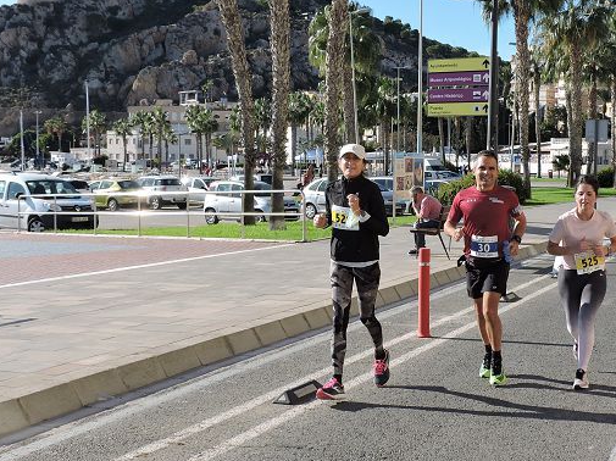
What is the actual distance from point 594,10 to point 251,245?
3588cm

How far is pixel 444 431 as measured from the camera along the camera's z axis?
6050 millimetres

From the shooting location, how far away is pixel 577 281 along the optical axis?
7279 mm

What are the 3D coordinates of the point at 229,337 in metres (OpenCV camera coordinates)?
(-0.71, 0.99, 9.04)

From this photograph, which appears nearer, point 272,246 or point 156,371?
point 156,371

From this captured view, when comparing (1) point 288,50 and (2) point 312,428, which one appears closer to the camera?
(2) point 312,428

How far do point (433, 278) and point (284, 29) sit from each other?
534 inches

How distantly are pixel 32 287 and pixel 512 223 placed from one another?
752 centimetres

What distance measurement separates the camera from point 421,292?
30.8ft

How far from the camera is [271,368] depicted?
8.26 meters

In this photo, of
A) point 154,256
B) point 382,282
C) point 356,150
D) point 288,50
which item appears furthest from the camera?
point 288,50

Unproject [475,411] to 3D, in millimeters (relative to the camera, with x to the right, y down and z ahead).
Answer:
(1147, 1242, 6532)

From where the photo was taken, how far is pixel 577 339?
7.26 meters

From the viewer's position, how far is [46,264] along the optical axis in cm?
1659

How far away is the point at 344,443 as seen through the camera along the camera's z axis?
585 centimetres

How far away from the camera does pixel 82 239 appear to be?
2352cm

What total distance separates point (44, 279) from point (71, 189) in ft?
56.8

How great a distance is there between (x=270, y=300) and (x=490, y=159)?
14.4 ft

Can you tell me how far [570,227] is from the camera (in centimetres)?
726

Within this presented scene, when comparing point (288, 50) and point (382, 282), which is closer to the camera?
point (382, 282)

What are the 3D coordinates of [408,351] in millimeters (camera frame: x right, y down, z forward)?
(930, 1123, 8867)

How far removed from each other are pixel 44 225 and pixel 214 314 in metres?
19.1

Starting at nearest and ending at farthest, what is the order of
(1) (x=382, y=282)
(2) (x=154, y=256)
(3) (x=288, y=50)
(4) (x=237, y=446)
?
(4) (x=237, y=446) → (1) (x=382, y=282) → (2) (x=154, y=256) → (3) (x=288, y=50)
